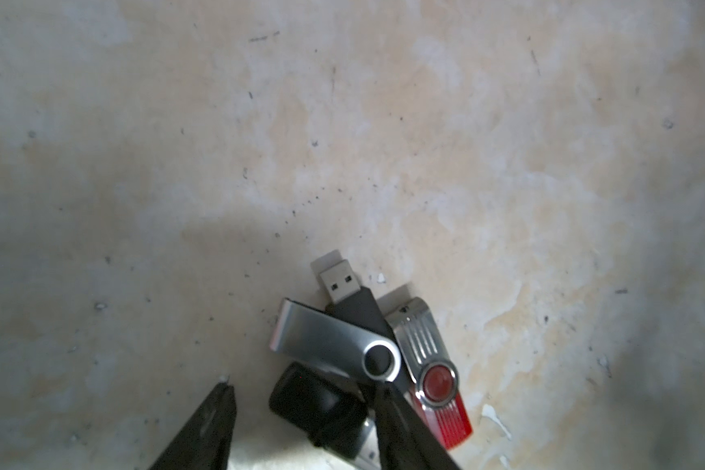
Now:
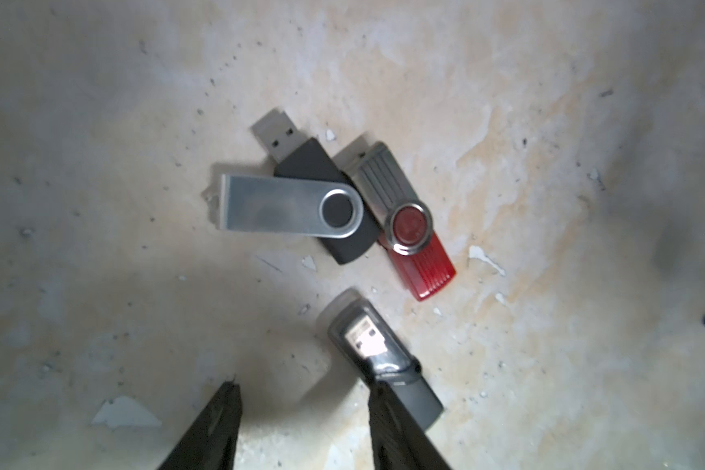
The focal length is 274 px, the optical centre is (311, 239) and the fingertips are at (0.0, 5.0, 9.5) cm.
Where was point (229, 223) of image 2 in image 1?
[281, 345]
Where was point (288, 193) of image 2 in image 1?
[338, 334]
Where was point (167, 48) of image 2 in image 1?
[265, 178]
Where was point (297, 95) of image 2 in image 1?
[360, 239]
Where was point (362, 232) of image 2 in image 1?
[394, 381]
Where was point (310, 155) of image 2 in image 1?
[362, 302]
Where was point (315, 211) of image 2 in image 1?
[359, 355]
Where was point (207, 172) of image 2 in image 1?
[269, 287]
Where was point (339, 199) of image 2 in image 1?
[381, 350]
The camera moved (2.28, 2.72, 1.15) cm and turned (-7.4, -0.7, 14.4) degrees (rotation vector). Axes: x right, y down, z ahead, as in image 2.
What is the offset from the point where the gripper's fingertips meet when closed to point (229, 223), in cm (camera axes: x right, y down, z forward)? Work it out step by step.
Same point in image 1: (281, 345)
Lens distortion: small, but non-square pixels can throw off triangulation
Depth ≈ 8.0 cm
Right of the camera = (x - centre x) * depth / focal length = (229 - 311) * 8.0 / 274 = -2.4 cm
Down from the camera = (y - centre y) * depth / focal length = (223 - 239) * 8.0 / 274 = -0.5 cm
From the fingertips = (right, down, depth) - fingertips = (-2.4, -0.5, 8.0) - (0.0, 5.0, 9.5) = (-2.4, -5.5, -1.5) cm
Would closing now pinch that exact spot? no
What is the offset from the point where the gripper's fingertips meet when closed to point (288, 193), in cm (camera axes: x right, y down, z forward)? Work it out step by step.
Same point in image 1: (338, 334)
Lens distortion: small, but non-square pixels can throw off triangulation
Depth ≈ 8.3 cm
Right of the camera = (x - centre x) * depth / focal length = (288 - 311) * 8.3 / 274 = -0.7 cm
Down from the camera = (y - centre y) * depth / focal length = (193 - 239) * 8.3 / 274 = -1.4 cm
From the fingertips = (right, down, depth) - fingertips = (-0.7, -1.4, 8.3) - (0.0, 5.0, 9.5) = (-0.7, -6.4, -1.2) cm
Would closing now pinch that exact spot? no
